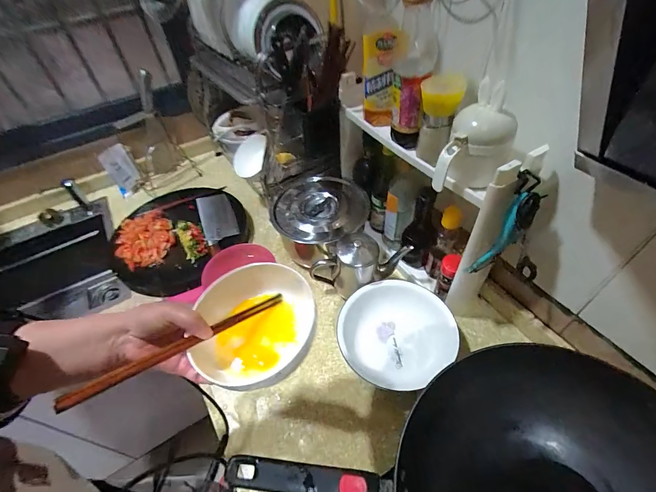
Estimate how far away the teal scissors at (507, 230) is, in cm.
50.1
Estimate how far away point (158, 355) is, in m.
0.361
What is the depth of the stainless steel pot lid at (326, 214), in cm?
75.8
